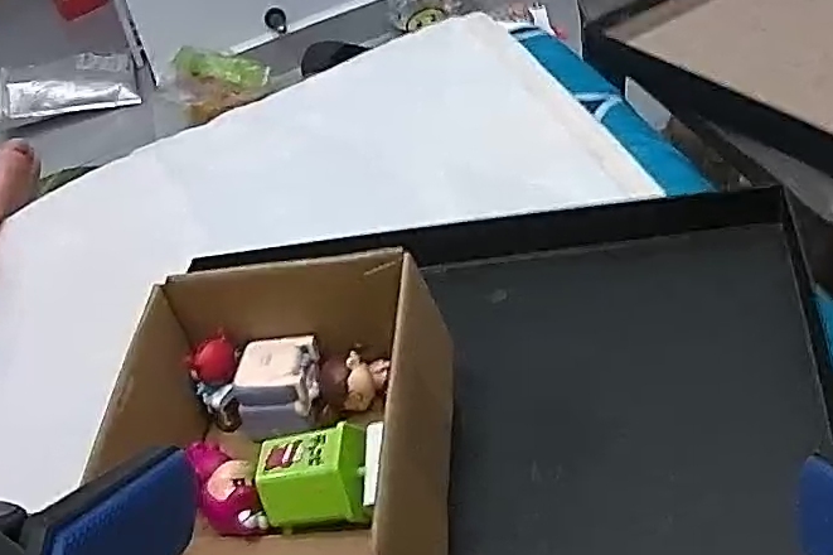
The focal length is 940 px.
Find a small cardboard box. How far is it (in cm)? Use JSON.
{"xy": [417, 405], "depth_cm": 45.1}
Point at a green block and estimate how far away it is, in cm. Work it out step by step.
Position in the image: (315, 473)
Edges: (308, 432), (317, 530)
Size in pixels = √((317 - 308)² + (530 - 432)²) = 98 px
Real size ≈ 5.1 cm
Distance from the camera = focal length · real size / size in pixels = 940 · 5.1 / 98 = 48.9 cm
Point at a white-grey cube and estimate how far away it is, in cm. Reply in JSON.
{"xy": [274, 377], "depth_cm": 50.7}
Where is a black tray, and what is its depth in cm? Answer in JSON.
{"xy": [630, 405], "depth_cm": 51.3}
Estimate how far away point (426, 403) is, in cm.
46.3
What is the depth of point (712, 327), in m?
0.544
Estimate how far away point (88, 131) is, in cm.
176.6
